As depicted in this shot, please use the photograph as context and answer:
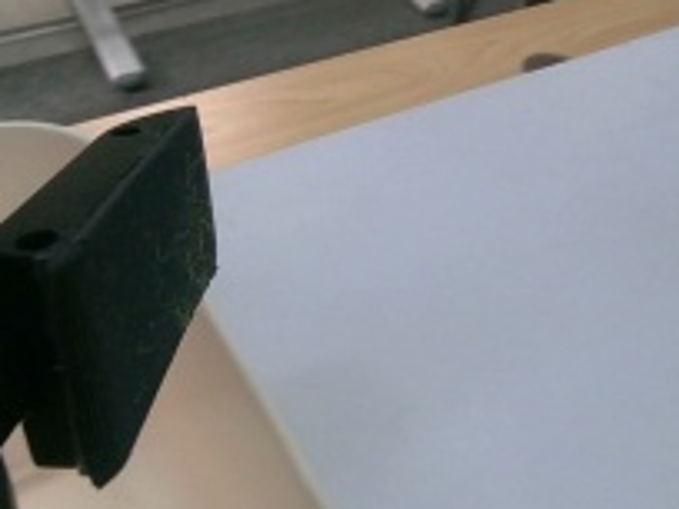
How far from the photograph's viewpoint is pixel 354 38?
1.809 meters

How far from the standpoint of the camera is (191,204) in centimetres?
10.3

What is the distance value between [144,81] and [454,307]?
1.403 metres

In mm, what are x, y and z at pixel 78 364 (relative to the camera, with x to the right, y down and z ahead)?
(-26, 11, 78)

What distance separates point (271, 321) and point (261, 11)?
1.660m

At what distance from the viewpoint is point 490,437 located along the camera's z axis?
309 millimetres

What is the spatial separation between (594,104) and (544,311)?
0.191 meters

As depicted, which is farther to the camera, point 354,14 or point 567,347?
point 354,14

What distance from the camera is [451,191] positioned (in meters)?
0.411

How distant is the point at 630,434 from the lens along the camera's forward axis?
30.9 centimetres

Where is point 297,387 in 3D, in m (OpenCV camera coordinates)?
(-0.017, 0.058, 0.326)

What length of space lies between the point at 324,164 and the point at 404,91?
125 millimetres

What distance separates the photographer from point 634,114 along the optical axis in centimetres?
46.9

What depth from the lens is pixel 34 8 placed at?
1819 mm

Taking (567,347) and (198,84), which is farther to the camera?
(198,84)

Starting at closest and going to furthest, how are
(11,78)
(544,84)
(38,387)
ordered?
1. (38,387)
2. (544,84)
3. (11,78)

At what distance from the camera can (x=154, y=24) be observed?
5.895ft

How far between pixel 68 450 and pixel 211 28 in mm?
1837

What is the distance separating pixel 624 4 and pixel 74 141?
56.4 centimetres

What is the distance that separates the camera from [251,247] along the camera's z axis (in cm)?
38.1

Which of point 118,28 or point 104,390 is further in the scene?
point 118,28

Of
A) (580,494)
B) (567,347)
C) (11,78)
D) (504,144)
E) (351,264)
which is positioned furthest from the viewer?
(11,78)

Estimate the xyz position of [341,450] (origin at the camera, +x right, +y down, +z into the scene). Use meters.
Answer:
(0.002, 0.081, 0.306)
